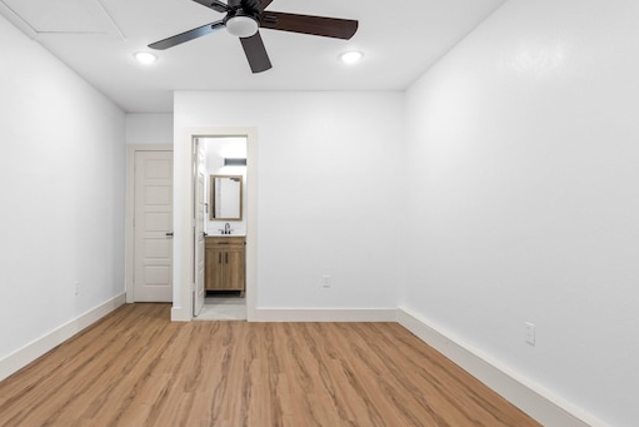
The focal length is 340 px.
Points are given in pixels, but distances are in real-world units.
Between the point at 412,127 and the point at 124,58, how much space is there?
284 cm

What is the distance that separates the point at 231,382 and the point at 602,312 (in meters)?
2.10

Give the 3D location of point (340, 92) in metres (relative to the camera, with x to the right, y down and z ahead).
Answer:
(0.22, -1.33, 3.91)

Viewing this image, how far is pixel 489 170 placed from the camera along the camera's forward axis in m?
2.51

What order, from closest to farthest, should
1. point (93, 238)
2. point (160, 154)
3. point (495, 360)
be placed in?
point (495, 360) < point (93, 238) < point (160, 154)

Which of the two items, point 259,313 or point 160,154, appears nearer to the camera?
point 259,313

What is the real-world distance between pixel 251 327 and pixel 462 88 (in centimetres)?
291

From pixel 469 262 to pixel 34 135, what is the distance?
140 inches

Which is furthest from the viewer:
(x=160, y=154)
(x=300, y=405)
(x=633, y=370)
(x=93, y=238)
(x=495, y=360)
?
(x=160, y=154)

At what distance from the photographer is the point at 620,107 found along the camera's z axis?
165 centimetres

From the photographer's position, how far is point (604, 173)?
5.58ft

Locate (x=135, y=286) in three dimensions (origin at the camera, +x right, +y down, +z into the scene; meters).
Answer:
(-2.48, 0.98, 4.40)

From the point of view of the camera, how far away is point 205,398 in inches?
79.1

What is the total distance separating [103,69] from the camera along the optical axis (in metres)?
3.21

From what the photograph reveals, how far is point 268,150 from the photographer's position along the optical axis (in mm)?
3802

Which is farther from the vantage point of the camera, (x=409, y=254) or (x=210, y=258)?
(x=210, y=258)

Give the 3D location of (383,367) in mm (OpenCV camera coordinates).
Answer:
(476, 1173, 2588)

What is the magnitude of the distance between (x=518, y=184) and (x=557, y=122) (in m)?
0.41

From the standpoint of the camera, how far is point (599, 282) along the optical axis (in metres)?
1.69

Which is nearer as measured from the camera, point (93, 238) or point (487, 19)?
point (487, 19)

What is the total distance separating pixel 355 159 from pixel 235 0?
2.27m

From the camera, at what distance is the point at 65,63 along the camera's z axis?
3.07 meters

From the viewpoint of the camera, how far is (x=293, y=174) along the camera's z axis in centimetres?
382
